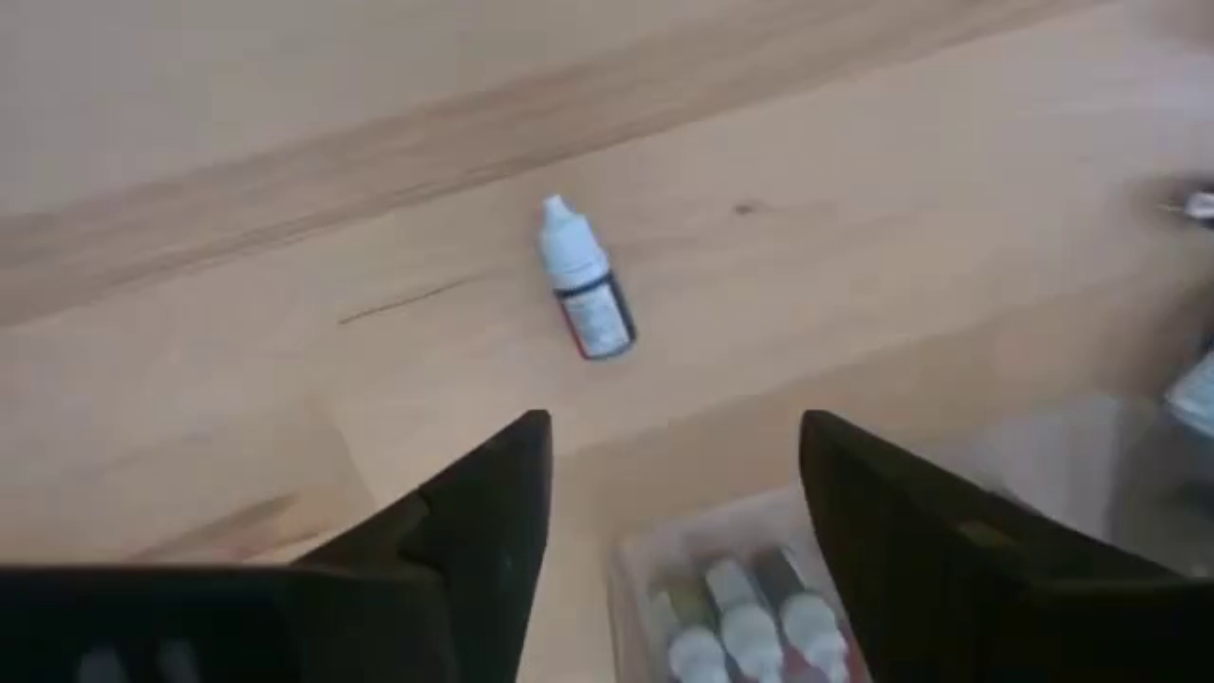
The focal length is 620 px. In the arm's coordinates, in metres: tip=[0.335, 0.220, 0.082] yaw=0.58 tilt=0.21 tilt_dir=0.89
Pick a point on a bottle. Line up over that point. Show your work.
Bottle: pixel (588, 293)
Going straight down, the gripper lands at: (592, 333)
Error right in the image ≈ -0.001 m
Error up in the image ≈ 0.011 m
Image right, in the arm's axes = (cos(yaw), sin(yaw)) = (cos(0.58), sin(0.58)) = (0.836, 0.548)
Image up, in the arm's axes = (-sin(yaw), cos(yaw)) = (-0.548, 0.836)
Move = error right × image right + error up × image up = -0.001 × (0.836, 0.548) + 0.011 × (-0.548, 0.836) = (-0.007, 0.009) m
New position = tip + move = (0.335, 0.220) + (-0.007, 0.009) = (0.328, 0.229) m
Length of the move = √((-0.007)² + 0.009²) = 0.011 m
Lined up before moving (within 0.02 m)? 0.011 < 0.02, so yes
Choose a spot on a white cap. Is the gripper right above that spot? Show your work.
White cap: pixel (575, 257)
Going straight down, the gripper lands at: (592, 333)
Error right in the image ≈ -0.005 m
Error up in the image ≈ 0.022 m
Image right, in the arm's axes = (cos(yaw), sin(yaw)) = (cos(0.58), sin(0.58)) = (0.836, 0.548)
Image up, in the arm's axes = (-sin(yaw), cos(yaw)) = (-0.548, 0.836)
Move = error right × image right + error up × image up = -0.005 × (0.836, 0.548) + 0.022 × (-0.548, 0.836) = (-0.016, 0.016) m
New position = tip + move = (0.335, 0.220) + (-0.016, 0.016) = (0.319, 0.236) m
Length of the move = √((-0.016)² + 0.016²) = 0.023 m
Lined up (within 0.02 m)? 0.023 ≥ 0.02, so no
